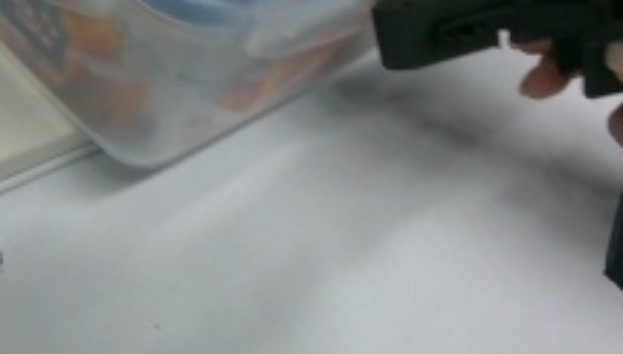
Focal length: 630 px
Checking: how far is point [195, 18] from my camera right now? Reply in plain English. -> The range from the camera to point [195, 18] is 15 cm.
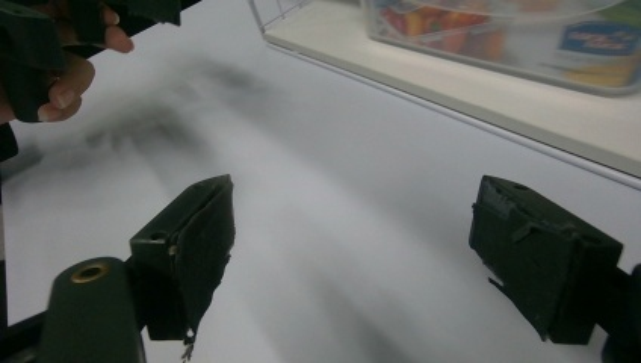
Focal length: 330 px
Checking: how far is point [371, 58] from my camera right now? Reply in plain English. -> The range from the camera to point [371, 58] is 25 cm.
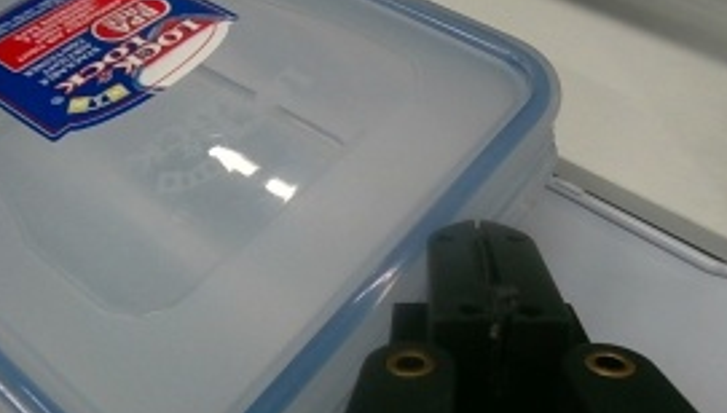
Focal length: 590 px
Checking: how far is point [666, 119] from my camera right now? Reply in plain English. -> The range from the camera to point [666, 119] is 19 cm.
